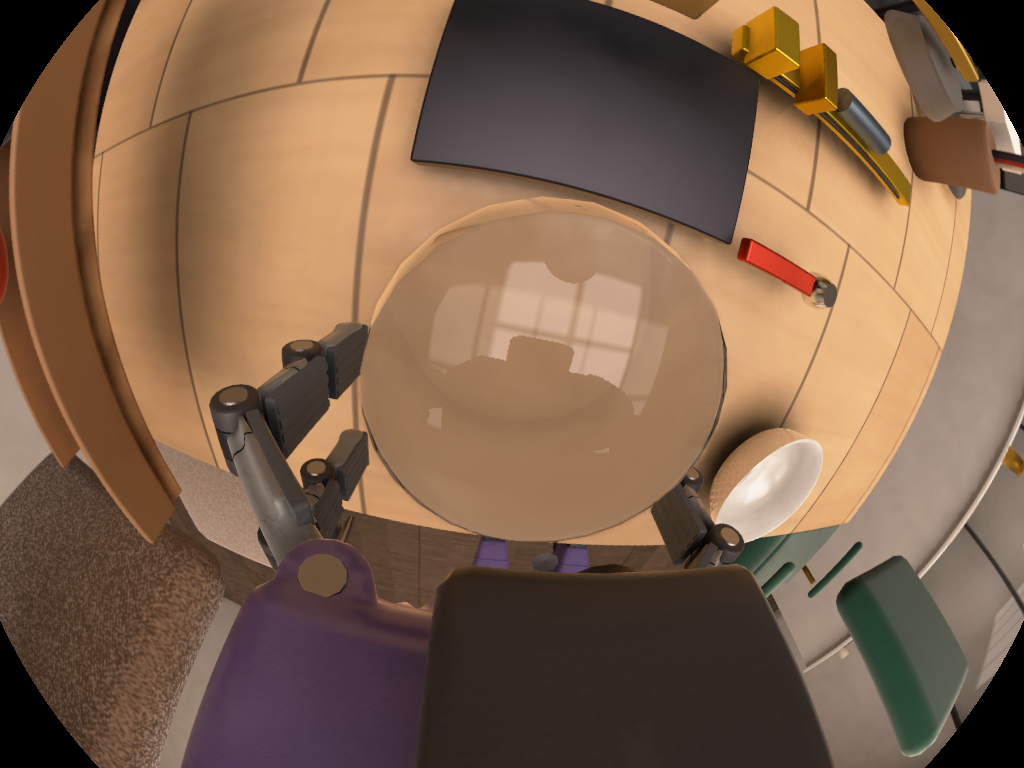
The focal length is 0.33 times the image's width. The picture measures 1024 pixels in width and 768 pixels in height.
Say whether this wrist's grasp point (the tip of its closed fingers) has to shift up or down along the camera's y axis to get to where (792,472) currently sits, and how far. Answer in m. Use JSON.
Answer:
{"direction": "down", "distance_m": 0.066}

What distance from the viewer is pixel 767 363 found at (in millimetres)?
216

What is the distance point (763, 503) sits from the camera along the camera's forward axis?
0.846ft

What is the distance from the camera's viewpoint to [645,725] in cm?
1.2

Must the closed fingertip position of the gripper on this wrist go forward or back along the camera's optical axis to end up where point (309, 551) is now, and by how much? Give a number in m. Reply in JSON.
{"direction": "back", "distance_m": 0.113}

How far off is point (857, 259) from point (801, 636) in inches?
131.40

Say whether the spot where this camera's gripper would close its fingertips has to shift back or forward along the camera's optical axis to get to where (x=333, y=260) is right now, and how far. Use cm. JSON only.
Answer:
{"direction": "forward", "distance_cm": 2.7}

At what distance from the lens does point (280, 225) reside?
166 mm

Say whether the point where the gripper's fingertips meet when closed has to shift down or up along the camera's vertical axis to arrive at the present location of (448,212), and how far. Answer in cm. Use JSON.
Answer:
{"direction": "up", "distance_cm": 11.5}

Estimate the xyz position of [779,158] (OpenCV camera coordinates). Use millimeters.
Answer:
(185, -156, 146)

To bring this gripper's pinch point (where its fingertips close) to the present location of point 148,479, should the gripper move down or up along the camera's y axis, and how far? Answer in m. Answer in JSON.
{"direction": "down", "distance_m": 0.027}

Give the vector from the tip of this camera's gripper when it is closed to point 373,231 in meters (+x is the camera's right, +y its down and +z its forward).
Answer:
(-0.078, -0.108, 0.021)

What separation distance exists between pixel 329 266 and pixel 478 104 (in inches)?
5.05

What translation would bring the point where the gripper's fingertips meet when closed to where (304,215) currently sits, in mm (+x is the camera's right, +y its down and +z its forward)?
(-125, -123, 12)

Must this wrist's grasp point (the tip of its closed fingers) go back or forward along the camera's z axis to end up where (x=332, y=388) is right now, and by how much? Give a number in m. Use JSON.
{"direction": "back", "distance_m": 0.043}

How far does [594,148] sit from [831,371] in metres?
0.293

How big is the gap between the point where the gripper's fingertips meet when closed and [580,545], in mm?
715

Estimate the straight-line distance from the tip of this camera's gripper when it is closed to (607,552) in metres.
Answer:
1.769

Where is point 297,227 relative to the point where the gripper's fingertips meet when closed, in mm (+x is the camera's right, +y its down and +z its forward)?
(-131, -117, 15)

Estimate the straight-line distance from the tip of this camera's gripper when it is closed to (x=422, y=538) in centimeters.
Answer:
161.6
